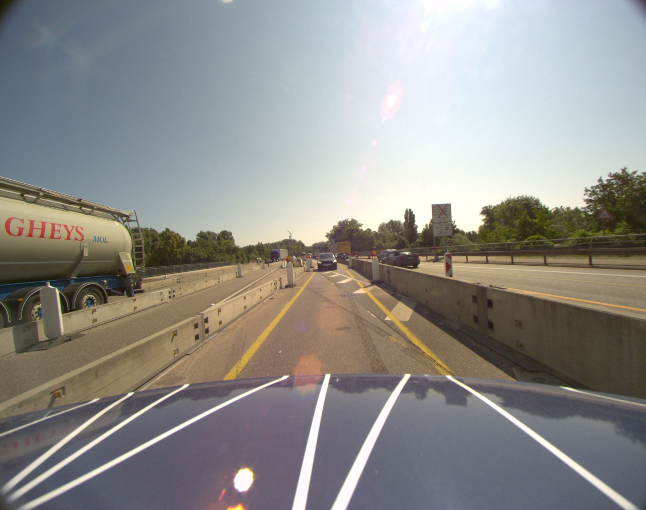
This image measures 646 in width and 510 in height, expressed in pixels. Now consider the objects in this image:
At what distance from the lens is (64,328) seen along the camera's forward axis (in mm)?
5550

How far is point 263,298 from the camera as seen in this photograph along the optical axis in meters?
8.34

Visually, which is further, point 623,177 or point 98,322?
point 623,177

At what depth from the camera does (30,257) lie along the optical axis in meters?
5.97

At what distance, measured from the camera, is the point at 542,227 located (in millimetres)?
19987

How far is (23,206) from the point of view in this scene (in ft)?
20.2

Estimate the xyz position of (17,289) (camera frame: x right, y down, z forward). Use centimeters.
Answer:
(-802, 91, 640)

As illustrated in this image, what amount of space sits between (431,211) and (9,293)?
101ft

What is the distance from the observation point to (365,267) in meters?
15.9

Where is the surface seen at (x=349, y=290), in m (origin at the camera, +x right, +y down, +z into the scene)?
(1.25, 1.64, 10.78)

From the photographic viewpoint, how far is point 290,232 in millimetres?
45821

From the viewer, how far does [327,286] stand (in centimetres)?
1217

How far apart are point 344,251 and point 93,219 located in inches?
1777

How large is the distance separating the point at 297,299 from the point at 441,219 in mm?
24905

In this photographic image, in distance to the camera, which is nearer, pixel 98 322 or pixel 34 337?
pixel 34 337

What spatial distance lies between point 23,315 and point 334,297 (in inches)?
320

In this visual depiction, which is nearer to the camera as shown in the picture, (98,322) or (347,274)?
(98,322)

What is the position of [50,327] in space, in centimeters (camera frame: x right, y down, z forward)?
(-564, 149, 502)

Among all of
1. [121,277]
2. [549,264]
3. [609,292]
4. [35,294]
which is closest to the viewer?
[35,294]

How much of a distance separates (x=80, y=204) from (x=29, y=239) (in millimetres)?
1892

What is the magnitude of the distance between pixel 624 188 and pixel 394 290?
82.6ft

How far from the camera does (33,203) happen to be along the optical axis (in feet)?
22.0

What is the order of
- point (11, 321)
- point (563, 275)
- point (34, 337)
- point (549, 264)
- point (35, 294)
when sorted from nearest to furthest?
1. point (34, 337)
2. point (11, 321)
3. point (35, 294)
4. point (563, 275)
5. point (549, 264)
